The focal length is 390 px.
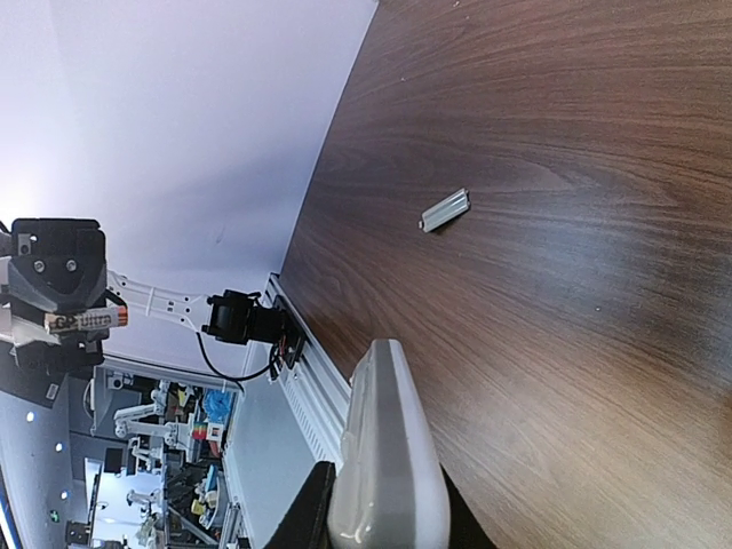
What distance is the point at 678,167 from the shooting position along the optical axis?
0.177 m

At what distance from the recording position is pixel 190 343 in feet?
2.684

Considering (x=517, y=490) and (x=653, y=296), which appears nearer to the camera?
(x=653, y=296)

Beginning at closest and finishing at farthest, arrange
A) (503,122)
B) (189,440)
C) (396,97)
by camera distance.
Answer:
(503,122) → (396,97) → (189,440)

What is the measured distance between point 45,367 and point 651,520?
1.191 feet

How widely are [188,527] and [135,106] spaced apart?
3.768m

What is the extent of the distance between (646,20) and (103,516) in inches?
185.75

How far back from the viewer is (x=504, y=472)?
0.240m

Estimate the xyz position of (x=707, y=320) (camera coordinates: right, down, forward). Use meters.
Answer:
(0.177, 0.026, 0.150)

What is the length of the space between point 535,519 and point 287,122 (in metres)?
0.808

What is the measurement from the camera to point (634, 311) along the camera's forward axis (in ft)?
0.626

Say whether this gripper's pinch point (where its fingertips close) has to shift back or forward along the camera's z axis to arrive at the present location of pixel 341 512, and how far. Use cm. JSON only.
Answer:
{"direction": "back", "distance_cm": 2.9}

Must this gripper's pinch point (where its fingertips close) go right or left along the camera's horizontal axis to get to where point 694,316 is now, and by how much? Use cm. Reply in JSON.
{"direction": "right", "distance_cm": 17.2}

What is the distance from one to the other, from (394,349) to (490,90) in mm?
313

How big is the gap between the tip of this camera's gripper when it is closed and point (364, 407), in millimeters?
20

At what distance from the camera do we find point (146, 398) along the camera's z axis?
4.138 ft

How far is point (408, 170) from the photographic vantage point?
450mm

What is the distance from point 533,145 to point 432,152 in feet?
0.480

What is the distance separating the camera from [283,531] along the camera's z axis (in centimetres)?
6.1

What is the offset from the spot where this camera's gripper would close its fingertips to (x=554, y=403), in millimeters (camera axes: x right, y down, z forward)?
(117, 30, 132)

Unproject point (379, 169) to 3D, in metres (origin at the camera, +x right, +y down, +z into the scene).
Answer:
(0.011, -0.141, 0.522)

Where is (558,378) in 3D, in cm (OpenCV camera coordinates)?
(12.2, 6.9, 22.6)

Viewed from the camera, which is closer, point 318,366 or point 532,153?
point 532,153

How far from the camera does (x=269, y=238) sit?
0.837 metres

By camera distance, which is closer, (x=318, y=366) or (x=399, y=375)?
(x=399, y=375)

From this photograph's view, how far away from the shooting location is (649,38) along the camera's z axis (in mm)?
197

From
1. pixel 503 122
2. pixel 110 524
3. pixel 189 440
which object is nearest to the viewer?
pixel 503 122
